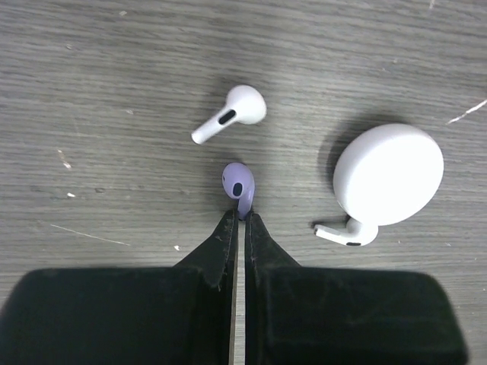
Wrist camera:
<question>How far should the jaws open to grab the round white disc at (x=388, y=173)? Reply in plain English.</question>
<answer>The round white disc at (x=388, y=173) has a width of 4.8 cm.</answer>
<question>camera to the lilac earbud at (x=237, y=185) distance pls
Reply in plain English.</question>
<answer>The estimated depth of the lilac earbud at (x=237, y=185) from the camera is 13.5 cm.</answer>
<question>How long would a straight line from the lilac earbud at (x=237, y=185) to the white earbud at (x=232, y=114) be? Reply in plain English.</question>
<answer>The direct distance between the lilac earbud at (x=237, y=185) and the white earbud at (x=232, y=114) works out to 3.5 cm.</answer>
